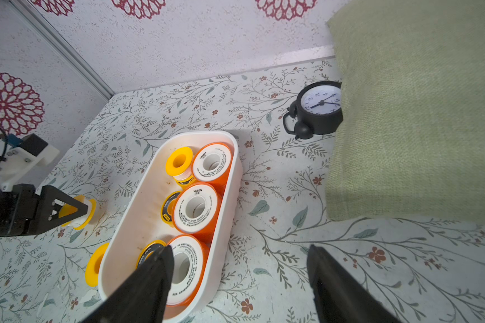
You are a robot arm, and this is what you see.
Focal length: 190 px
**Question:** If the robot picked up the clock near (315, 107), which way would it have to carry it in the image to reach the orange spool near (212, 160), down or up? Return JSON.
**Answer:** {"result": "down"}

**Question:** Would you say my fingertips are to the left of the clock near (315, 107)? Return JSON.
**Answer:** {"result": true}

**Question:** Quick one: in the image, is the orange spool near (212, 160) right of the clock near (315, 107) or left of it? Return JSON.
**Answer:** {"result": "left"}

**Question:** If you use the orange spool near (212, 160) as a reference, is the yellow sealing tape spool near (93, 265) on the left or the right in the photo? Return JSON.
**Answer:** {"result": "left"}

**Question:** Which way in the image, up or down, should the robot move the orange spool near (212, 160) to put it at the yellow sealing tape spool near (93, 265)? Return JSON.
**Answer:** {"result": "down"}

